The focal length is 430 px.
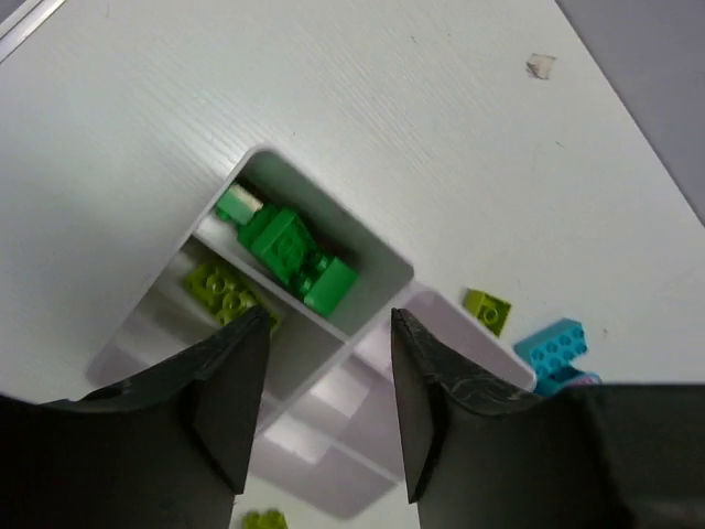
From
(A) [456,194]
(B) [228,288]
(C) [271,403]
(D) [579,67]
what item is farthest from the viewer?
(D) [579,67]

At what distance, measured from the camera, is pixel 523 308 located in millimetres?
397

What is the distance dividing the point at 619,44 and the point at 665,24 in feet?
0.123

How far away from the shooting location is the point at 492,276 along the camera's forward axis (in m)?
0.382

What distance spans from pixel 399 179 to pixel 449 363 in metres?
0.266

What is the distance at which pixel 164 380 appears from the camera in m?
0.083

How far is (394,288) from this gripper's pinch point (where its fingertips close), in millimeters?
73

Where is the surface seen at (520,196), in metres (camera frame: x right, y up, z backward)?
(0.156, 0.064, -0.382)

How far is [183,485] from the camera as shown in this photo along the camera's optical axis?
73mm

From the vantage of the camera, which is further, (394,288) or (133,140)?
(133,140)

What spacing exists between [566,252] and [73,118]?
1.351 ft

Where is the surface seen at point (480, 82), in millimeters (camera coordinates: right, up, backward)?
(113, 155, -357)

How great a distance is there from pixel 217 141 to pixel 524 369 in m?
0.242

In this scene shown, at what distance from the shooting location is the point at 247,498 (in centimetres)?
33.1

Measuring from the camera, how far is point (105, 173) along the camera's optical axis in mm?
277

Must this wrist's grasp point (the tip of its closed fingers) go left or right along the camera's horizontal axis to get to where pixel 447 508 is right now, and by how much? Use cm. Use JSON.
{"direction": "right", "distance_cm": 2.3}

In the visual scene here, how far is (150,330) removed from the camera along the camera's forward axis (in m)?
0.291

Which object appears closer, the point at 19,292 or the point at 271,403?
the point at 271,403

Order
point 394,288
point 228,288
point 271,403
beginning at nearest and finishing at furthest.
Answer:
point 394,288
point 271,403
point 228,288

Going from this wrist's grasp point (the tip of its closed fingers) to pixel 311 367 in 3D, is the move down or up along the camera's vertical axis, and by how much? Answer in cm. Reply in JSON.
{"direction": "down", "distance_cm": 3.6}

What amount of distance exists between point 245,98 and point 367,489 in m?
0.277

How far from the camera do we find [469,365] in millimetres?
94

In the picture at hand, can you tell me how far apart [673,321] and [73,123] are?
58.3 centimetres

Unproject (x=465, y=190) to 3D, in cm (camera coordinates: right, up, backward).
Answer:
(10.2, 6.6, -36.4)

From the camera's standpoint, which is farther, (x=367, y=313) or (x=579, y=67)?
(x=579, y=67)

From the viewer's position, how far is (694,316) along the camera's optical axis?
0.475 m

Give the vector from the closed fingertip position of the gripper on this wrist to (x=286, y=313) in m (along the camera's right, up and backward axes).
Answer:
(-0.035, -0.015, -0.158)
